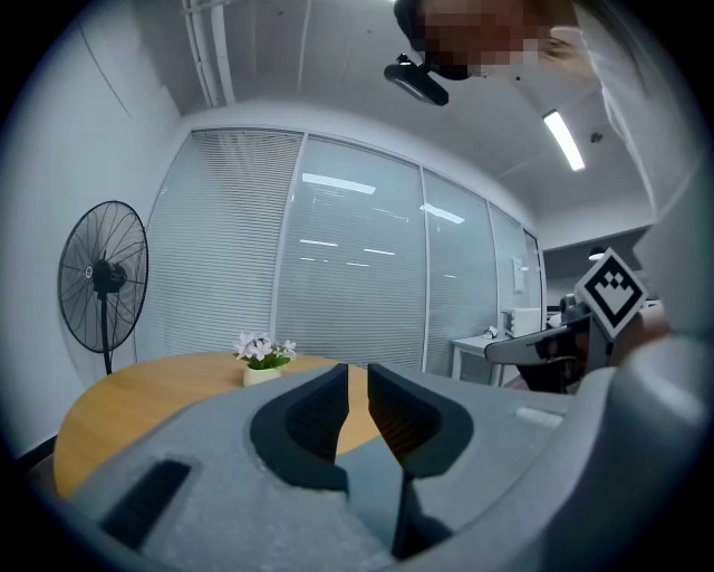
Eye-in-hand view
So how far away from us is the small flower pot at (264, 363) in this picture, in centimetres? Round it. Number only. 46
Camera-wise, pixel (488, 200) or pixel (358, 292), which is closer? pixel (358, 292)
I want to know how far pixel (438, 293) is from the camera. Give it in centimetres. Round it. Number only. 133
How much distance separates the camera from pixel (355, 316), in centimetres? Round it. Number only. 109
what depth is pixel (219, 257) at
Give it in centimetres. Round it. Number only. 85
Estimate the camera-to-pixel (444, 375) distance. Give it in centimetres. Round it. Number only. 129
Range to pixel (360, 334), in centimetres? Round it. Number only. 109
